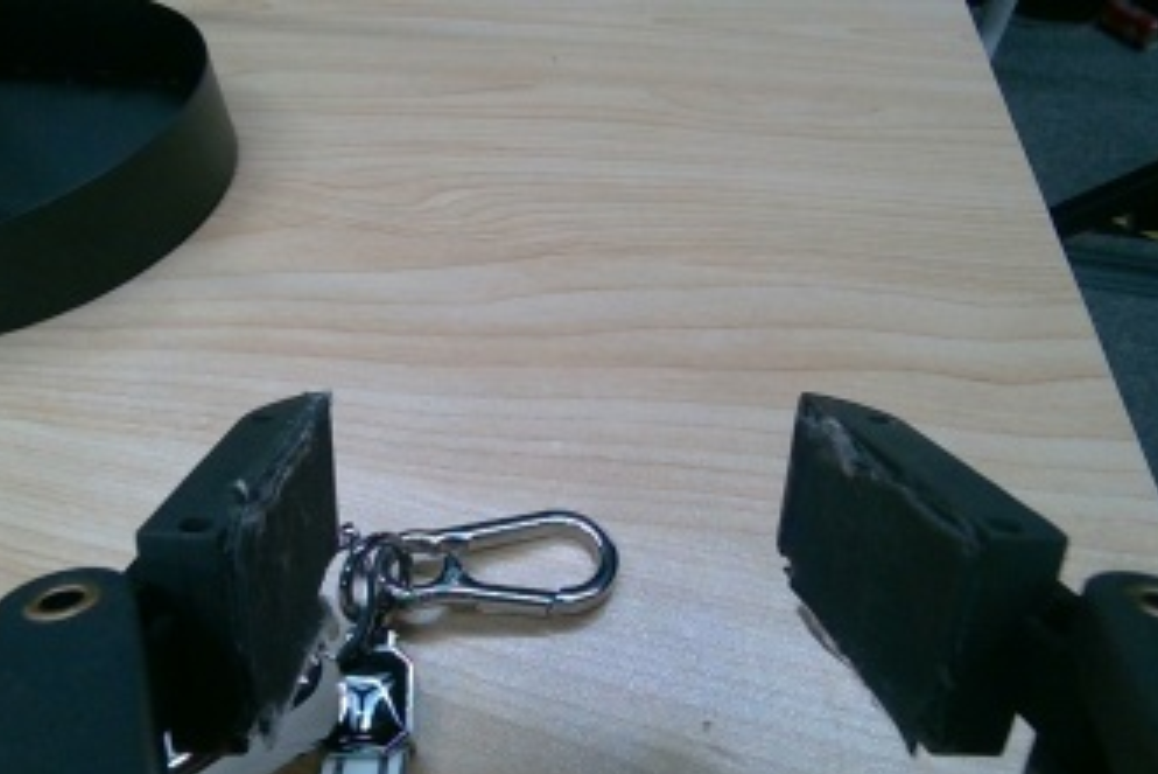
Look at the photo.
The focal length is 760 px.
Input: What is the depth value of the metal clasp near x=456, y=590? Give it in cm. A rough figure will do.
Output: Along the camera's viewing axis, the metal clasp near x=456, y=590 is 14 cm out.
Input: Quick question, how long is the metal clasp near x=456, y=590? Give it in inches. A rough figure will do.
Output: Along its longest axis, the metal clasp near x=456, y=590 measures 2 in.
